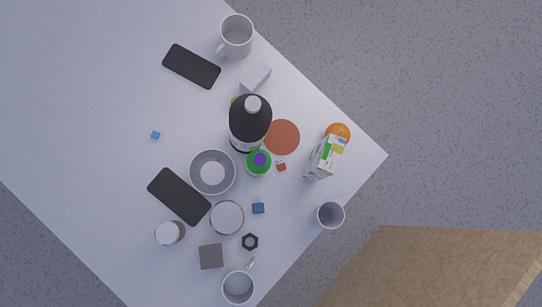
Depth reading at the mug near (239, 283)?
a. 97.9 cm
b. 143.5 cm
a. 97.9 cm
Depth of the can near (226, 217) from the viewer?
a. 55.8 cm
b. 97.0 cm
b. 97.0 cm
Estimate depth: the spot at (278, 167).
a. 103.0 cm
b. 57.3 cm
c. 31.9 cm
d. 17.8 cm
a. 103.0 cm
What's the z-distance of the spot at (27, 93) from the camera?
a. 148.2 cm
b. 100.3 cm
b. 100.3 cm
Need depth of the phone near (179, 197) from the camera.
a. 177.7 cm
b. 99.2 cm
b. 99.2 cm
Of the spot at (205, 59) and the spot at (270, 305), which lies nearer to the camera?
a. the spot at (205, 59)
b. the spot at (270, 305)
a. the spot at (205, 59)
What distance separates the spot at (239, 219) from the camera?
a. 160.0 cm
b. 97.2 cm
b. 97.2 cm
